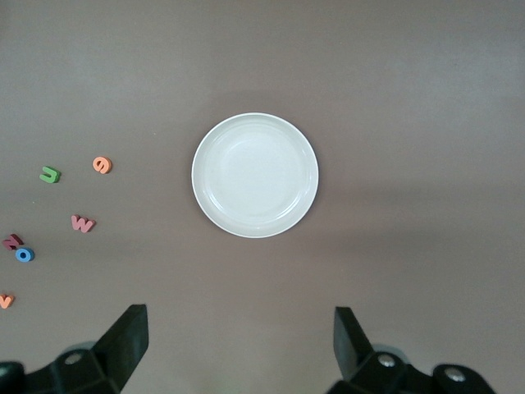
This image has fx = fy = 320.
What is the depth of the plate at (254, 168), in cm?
50.5
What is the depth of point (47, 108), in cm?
49.7
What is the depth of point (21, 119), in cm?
50.0
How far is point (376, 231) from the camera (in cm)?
54.1
